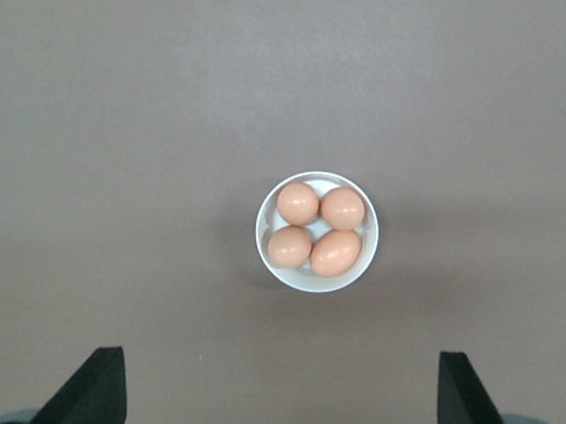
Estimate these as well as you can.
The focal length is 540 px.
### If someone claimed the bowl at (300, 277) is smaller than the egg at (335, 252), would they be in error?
yes

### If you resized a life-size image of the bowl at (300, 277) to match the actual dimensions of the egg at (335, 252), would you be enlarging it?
no

